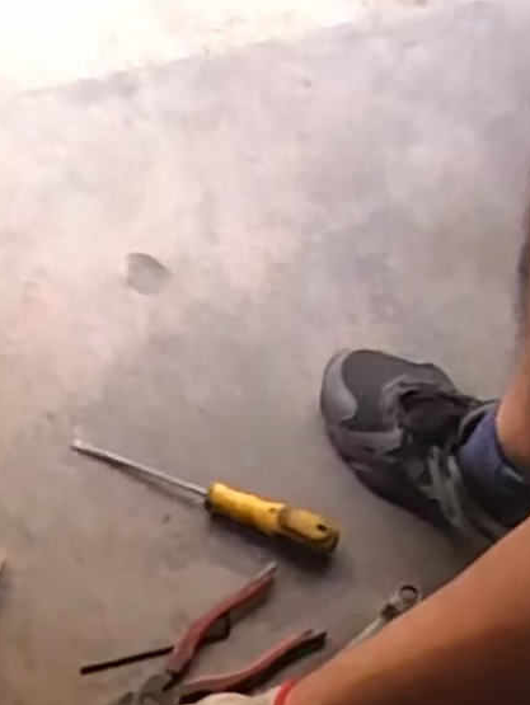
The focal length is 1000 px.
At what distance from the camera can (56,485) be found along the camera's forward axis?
873 millimetres

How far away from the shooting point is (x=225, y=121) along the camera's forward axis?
3.733 ft

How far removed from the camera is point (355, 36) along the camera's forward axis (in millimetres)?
1223

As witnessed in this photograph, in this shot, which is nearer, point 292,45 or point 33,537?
point 33,537

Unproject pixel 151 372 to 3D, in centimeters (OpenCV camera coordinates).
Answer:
(-10.7, 2.0, 94.7)

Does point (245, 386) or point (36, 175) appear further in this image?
point (36, 175)

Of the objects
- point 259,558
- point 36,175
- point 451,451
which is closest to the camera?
point 451,451

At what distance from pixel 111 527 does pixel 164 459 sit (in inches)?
3.07

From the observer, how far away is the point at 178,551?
2.719 ft

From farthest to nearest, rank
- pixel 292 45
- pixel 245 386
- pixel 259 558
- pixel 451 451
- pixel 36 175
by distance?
pixel 292 45
pixel 36 175
pixel 245 386
pixel 259 558
pixel 451 451

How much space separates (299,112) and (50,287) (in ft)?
1.124

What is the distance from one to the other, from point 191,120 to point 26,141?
7.17 inches

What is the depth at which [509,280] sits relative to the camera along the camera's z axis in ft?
3.247

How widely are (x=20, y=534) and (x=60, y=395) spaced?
0.146 meters

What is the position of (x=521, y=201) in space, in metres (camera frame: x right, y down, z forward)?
(0.256, -0.148, 1.054)

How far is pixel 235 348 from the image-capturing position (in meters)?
0.959

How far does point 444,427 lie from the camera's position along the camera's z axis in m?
0.760

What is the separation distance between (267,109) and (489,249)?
30.3 centimetres

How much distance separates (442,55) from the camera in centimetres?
119.5

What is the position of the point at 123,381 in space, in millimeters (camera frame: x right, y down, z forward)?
(-133, 28, 940)

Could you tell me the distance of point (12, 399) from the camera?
3.017ft

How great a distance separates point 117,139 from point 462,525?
0.606 meters

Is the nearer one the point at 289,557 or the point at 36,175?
the point at 289,557
